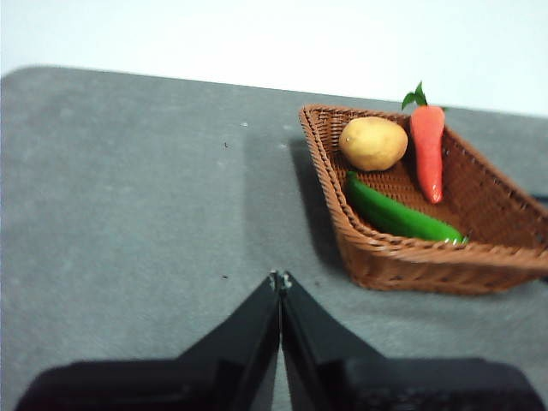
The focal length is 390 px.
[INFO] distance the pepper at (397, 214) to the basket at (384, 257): 0.093 meters.
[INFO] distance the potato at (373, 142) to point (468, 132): 0.356 meters.
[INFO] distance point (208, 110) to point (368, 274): 0.404 meters.
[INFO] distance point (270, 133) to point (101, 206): 0.274 meters.
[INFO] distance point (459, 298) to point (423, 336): 0.061 meters.
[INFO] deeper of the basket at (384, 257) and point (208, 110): Point (208, 110).
